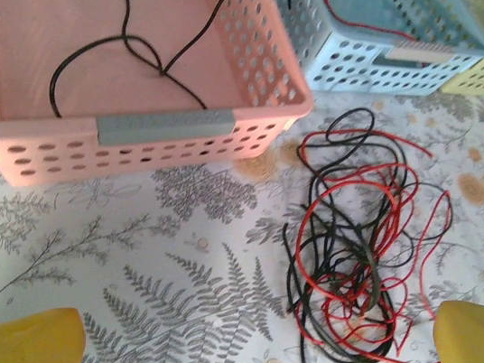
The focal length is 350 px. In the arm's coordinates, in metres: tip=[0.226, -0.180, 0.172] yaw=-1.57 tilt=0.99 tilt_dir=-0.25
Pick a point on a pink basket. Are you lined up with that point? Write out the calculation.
Pink basket: pixel (23, 23)
Going straight down, the gripper lands at: (172, 357)
Error right in the picture ≈ -0.148 m
Error up in the picture ≈ 0.246 m
Picture right, in the arm's axes = (cos(yaw), sin(yaw)) = (cos(-1.57), sin(-1.57)) = (0.001, -1.000)
Picture up, in the arm's axes = (-sin(yaw), cos(yaw)) = (1.000, 0.001)
Move = error right × picture right + error up × picture up = -0.148 × (0.001, -1.000) + 0.246 × (1.000, 0.001) = (0.246, 0.148) m
New position = tip + move = (0.226, -0.180) + (0.246, 0.148) = (0.472, -0.032) m
Distance to move = √(0.246² + 0.148²) = 0.287 m
Lined up (within 0.02 m)? 0.287 ≥ 0.02, so no
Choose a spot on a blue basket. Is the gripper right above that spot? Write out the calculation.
Blue basket: pixel (343, 58)
Going straight down, the gripper lands at: (172, 357)
Error right in the picture ≈ 0.123 m
Error up in the picture ≈ 0.249 m
Picture right, in the arm's axes = (cos(yaw), sin(yaw)) = (cos(-1.57), sin(-1.57)) = (0.001, -1.000)
Picture up, in the arm's axes = (-sin(yaw), cos(yaw)) = (1.000, 0.001)
Move = error right × picture right + error up × picture up = 0.123 × (0.001, -1.000) + 0.249 × (1.000, 0.001) = (0.249, -0.123) m
New position = tip + move = (0.226, -0.180) + (0.249, -0.123) = (0.475, -0.303) m
Distance to move = √(0.249² + (-0.123)²) = 0.278 m
Lined up (within 0.02 m)? 0.278 ≥ 0.02, so no
